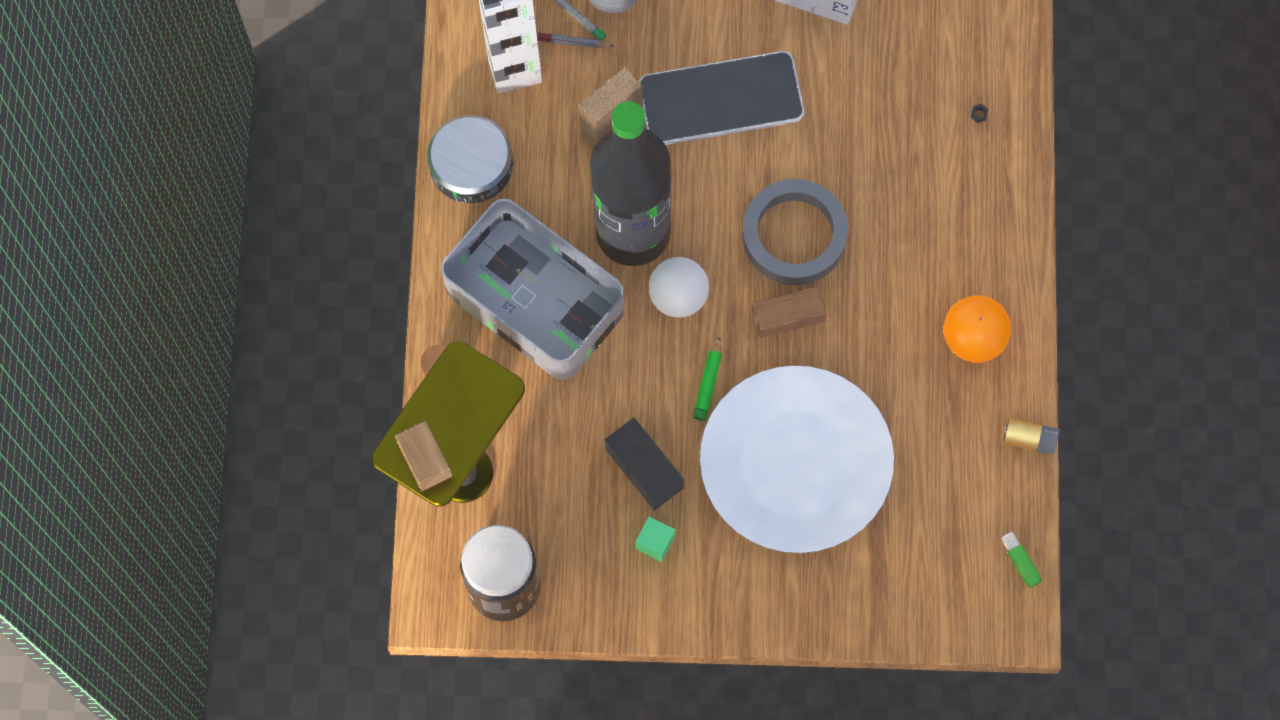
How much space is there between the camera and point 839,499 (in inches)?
106.57

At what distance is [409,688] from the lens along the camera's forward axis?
3.60 meters

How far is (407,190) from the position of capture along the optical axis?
3.80m

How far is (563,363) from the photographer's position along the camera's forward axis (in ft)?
8.86

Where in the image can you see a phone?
[722, 98]

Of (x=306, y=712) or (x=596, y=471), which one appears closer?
(x=596, y=471)

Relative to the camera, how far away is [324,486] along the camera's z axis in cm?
368.0

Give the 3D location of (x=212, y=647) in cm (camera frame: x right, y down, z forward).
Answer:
(-55.6, 37.4, 361.8)

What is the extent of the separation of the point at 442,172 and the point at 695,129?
26.1cm

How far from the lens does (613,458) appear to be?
272.0 cm

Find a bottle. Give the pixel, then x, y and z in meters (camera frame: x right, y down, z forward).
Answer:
(631,189), at (-0.008, -0.159, 2.597)

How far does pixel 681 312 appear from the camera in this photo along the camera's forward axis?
273.1 centimetres

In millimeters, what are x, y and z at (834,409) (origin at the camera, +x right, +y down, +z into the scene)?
(191, 49, 2729)

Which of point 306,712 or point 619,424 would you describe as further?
point 306,712

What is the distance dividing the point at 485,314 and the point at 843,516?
0.40 meters

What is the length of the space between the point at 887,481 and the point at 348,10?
4.869ft

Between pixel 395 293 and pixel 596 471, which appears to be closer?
pixel 596 471

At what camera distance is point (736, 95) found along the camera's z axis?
2830 millimetres

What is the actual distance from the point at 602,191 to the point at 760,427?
296mm
